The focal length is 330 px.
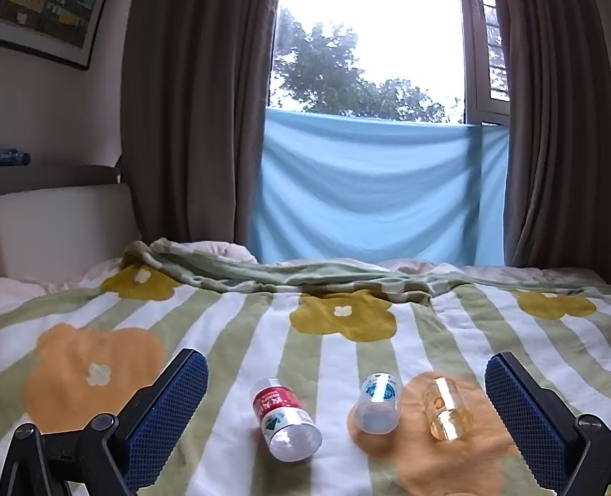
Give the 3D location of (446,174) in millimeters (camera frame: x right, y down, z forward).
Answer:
(581, -317, 1270)

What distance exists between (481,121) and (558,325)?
982 mm

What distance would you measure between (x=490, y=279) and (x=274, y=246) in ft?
2.798

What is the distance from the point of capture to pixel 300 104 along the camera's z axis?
1.298m

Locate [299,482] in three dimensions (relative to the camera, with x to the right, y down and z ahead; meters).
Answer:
(-0.016, 0.266, 0.309)

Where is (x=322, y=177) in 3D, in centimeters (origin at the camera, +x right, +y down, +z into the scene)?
(6.4, -28.1, 129.9)

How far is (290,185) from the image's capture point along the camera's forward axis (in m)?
1.317

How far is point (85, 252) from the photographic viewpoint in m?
0.896

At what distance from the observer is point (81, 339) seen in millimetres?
482

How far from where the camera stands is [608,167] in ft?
3.064

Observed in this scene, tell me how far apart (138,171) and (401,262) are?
1060 mm

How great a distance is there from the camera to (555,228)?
3.513ft

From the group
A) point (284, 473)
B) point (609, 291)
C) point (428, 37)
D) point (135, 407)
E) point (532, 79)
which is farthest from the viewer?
point (428, 37)

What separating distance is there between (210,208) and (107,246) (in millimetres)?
406

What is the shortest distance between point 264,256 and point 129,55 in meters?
1.083

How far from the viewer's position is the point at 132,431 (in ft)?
0.221

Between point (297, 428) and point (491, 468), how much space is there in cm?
24.4

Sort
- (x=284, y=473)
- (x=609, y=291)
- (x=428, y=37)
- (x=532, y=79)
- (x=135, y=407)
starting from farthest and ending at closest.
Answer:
(x=428, y=37) → (x=532, y=79) → (x=609, y=291) → (x=284, y=473) → (x=135, y=407)

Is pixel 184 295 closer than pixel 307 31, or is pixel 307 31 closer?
pixel 184 295

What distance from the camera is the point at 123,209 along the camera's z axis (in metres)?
1.123

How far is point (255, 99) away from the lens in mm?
1124

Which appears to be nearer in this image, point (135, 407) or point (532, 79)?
point (135, 407)

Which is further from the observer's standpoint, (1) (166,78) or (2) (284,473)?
(1) (166,78)
